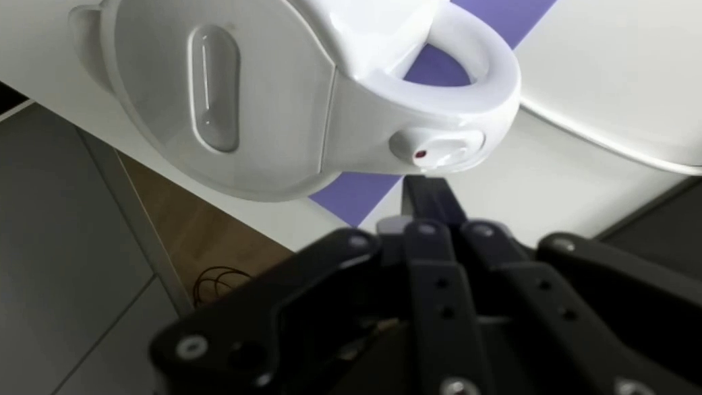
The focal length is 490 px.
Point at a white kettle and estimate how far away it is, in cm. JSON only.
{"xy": [271, 13], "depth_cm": 17.8}
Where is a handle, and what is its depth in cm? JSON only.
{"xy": [462, 36], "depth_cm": 27.6}
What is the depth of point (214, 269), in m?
2.00
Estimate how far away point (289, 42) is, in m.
0.18
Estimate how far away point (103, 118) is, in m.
0.52
